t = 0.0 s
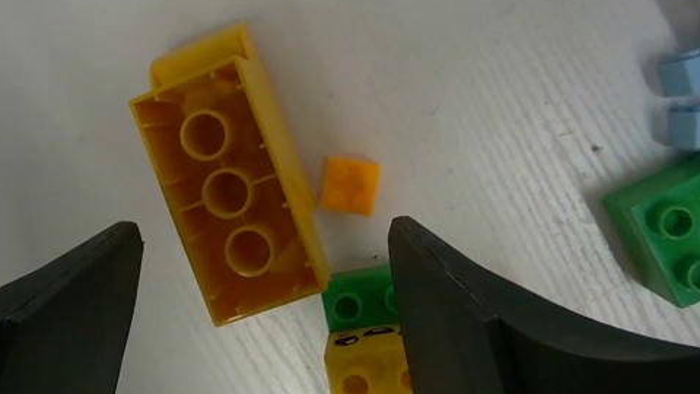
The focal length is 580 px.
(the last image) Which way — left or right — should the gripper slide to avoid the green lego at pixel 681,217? Left.
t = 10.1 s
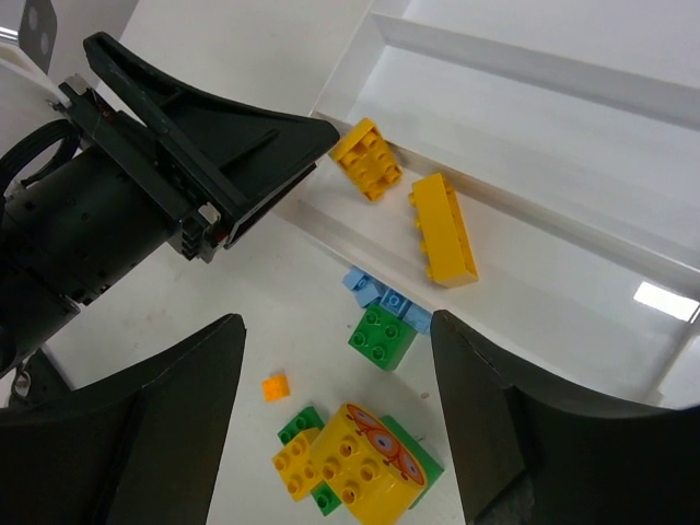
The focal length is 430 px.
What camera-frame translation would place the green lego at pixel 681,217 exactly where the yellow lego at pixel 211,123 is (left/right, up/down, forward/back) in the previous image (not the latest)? Left: 12.4 cm, up: 2.5 cm, back: 0.1 cm.
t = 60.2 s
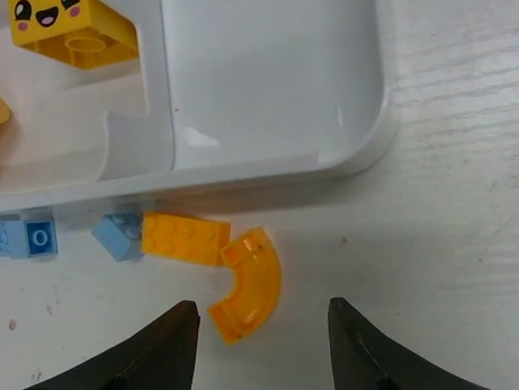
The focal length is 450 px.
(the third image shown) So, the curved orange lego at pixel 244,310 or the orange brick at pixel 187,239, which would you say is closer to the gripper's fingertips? The curved orange lego.
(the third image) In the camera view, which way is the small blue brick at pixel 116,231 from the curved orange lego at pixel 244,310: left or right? Left.
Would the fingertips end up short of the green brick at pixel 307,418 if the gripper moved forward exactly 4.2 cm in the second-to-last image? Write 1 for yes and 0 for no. 0
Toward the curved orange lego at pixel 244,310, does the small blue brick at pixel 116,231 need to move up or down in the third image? Down.
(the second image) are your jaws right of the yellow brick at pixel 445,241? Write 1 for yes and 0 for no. 0
